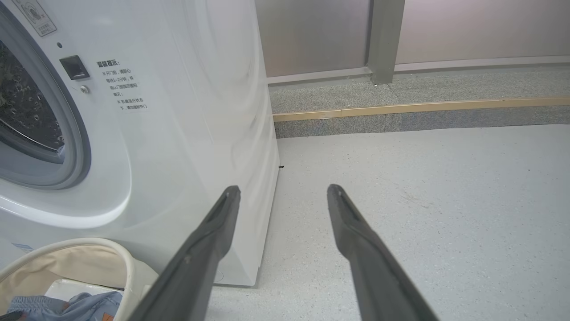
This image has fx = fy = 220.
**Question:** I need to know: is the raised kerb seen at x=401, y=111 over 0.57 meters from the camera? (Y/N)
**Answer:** Y

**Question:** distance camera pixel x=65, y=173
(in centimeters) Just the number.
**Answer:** 32.1

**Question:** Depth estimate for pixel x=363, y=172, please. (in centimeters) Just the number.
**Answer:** 73.7

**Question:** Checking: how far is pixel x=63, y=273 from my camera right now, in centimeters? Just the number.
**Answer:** 40.1

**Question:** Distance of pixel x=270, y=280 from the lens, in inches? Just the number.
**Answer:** 19.4

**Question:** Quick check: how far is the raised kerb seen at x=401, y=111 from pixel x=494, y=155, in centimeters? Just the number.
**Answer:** 34.2

